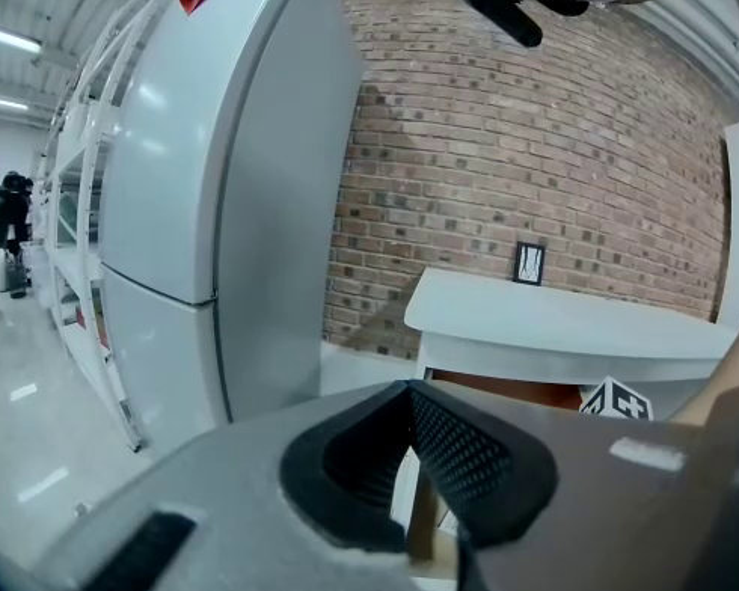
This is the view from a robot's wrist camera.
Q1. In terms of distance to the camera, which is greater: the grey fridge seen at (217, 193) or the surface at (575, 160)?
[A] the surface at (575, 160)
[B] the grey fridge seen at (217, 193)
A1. A

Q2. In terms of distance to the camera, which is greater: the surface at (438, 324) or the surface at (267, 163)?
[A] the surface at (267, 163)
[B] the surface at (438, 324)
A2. A

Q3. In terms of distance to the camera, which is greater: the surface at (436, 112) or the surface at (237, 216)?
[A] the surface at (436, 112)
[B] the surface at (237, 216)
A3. A

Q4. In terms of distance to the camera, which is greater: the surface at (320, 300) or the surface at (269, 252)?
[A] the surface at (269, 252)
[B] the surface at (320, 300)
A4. B

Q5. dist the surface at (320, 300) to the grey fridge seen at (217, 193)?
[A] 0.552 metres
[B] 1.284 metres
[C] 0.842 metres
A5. A

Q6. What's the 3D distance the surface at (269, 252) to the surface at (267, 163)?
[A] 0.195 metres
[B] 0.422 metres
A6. A

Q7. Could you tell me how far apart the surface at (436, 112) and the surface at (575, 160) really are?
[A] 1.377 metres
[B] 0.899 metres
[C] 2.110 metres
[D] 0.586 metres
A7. D

